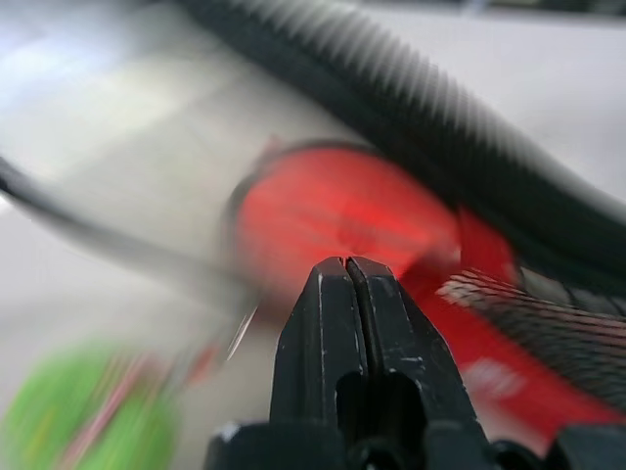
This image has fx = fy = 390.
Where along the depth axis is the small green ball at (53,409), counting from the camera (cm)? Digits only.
18.2

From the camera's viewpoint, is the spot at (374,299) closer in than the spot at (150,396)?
yes

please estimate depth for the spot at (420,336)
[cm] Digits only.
6.5

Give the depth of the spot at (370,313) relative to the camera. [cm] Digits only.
6.8

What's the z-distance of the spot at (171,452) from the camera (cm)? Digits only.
16.8

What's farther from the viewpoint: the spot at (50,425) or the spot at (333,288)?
spot at (50,425)

